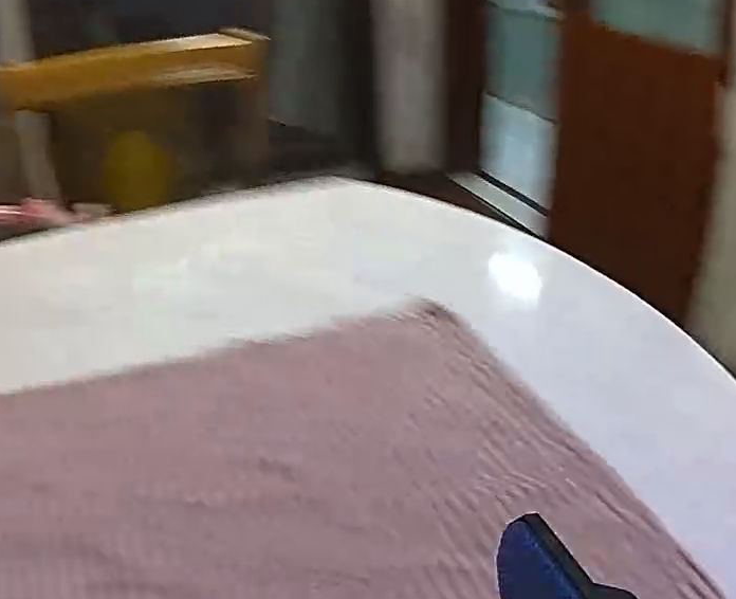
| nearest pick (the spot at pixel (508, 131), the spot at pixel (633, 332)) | the spot at pixel (633, 332) |
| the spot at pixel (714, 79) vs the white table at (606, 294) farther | the spot at pixel (714, 79) |
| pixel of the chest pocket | can't see any chest pocket |
